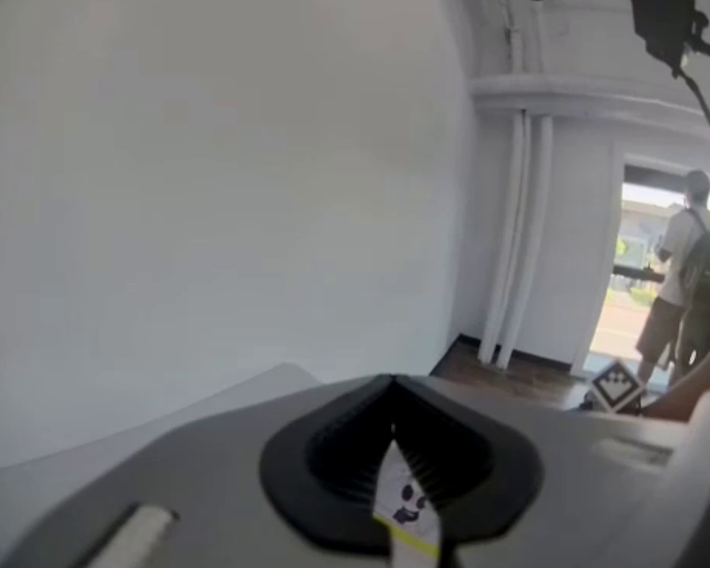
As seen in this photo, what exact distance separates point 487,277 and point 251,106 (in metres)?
1.775

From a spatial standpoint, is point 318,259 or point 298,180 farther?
point 318,259

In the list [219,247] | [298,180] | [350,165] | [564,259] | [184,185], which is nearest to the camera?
[184,185]

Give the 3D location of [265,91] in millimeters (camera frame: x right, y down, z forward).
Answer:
(-164, -326, 319)

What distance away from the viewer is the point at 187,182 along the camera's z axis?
0.287 meters

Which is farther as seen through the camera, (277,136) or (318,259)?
(318,259)

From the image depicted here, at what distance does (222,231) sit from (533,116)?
186.5 centimetres

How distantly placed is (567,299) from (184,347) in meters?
2.024

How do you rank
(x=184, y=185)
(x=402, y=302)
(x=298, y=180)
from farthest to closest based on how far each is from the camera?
1. (x=402, y=302)
2. (x=298, y=180)
3. (x=184, y=185)

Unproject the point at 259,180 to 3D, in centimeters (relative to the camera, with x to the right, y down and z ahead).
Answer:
(-16.8, -17.5, 37.0)

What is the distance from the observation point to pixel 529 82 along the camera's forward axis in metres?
0.805

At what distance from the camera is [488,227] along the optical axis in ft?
4.933

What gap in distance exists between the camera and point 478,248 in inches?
62.39

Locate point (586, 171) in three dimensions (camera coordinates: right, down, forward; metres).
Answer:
(1.516, -0.743, 0.989)

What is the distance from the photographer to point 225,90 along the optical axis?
274 mm

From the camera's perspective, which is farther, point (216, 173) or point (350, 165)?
point (350, 165)

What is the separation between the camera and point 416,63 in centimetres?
59.7

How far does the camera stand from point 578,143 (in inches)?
37.86

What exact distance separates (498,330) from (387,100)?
1.583 meters

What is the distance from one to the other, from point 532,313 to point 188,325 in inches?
75.78

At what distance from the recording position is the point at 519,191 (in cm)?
118.6

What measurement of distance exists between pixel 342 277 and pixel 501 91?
4.833ft

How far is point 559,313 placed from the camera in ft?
4.332
